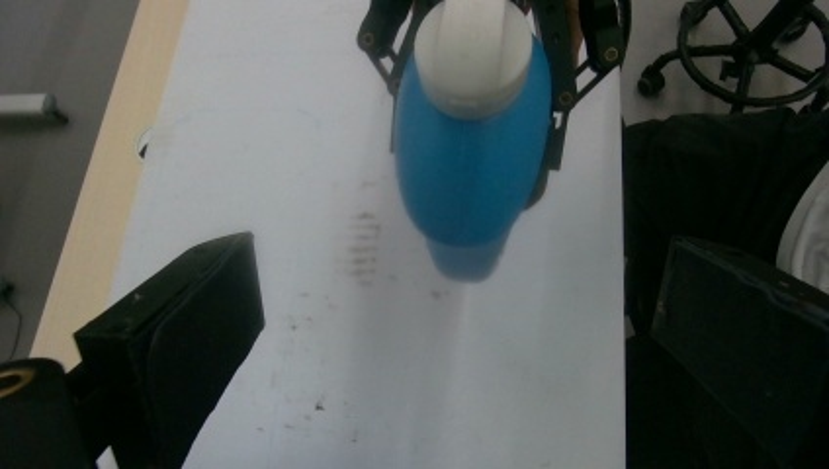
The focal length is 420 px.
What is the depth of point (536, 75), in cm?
13.2
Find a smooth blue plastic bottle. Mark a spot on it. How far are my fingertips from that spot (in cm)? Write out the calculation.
Where the fingertips would meet: at (453, 259), depth ≈ 11.2 cm
Smooth blue plastic bottle: at (468, 161), depth ≈ 13.7 cm
Ahead = object depth - fingertip depth = 13.7 - 11.2 = 2.5 cm
Right of the fingertips ≈ 0.7 cm
Down from the fingertips ≈ -3.0 cm
Distance = √(ahead² + right² + down²) = √(2.5² + 0.7² + (-3.0)²) = 4.0 cm
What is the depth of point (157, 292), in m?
0.068
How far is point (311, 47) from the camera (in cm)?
47.7
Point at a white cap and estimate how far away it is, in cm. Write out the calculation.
Position in the image: (474, 43)
Edge pixels: (415, 59), (528, 59)
Apparent size = 528 - 415 = 113 px
Real size ≈ 3.1 cm
Distance from the camera = focal length · real size / apparent size = 420 · 3.1 / 113 = 11.5 cm
